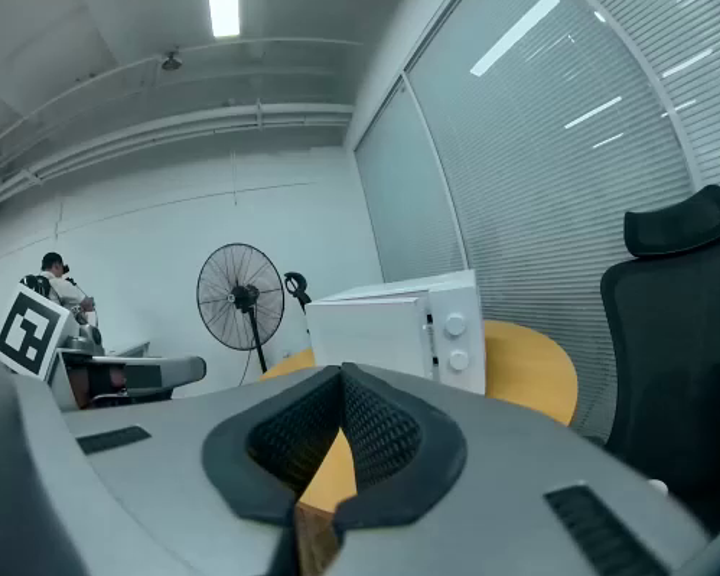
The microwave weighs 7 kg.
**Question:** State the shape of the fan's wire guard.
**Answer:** Round, like a circle

**Question:** Give me the depth of pixel x=270, y=191. Use meters.
**Answer:** 2.03

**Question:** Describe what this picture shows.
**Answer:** A gripper with dark textured fingers is in front of a white microwave on a yellow table, in a room with a standing fan, a black office chair, glass panels with blinds and a person in the background.

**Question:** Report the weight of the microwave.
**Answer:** The microwave weighs 7 kg.

**Question:** Checking: how far is pixel x=450, y=113 from my camera right now (meters)?
**Answer:** 0.93

**Question:** From where this photo was taken, how far away is the microwave at x=406, y=325 (meters)?
**Answer:** 0.41

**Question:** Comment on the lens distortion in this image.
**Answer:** The view is strongly warped by a wide-angle lens, so straight lines such as the ceiling pipes look curved.

**Question:** Is pixel x=156, y=308 more distant from the camera than 1 meter?
**Answer:** yes

